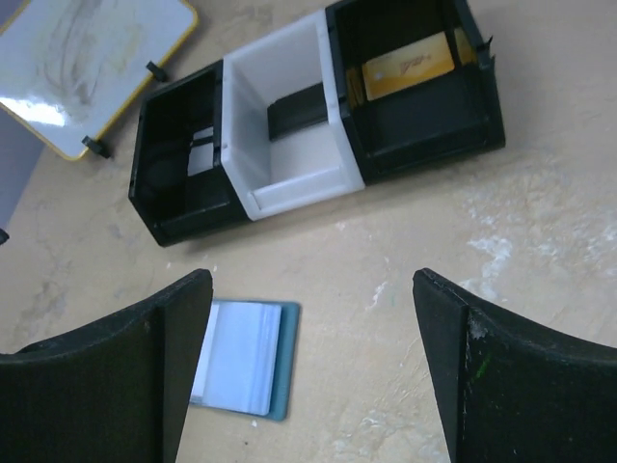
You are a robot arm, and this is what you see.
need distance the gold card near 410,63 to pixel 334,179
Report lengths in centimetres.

16.3 centimetres.

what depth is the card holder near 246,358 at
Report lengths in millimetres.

350 millimetres.

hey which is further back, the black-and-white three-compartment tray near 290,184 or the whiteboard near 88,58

The whiteboard.

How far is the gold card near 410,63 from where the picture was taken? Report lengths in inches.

15.6 inches.

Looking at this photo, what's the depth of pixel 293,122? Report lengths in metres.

0.431 metres.

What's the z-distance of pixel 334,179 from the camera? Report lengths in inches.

13.7 inches.

